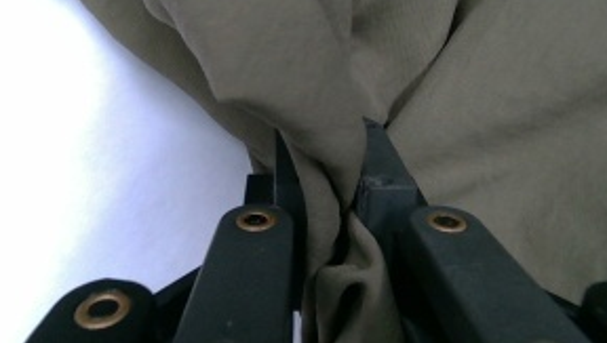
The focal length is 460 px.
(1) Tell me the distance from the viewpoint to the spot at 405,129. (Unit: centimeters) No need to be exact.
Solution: Close to 16 cm.
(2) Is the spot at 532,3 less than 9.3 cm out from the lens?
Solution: No
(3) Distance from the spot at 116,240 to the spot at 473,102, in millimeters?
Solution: approx 129 mm
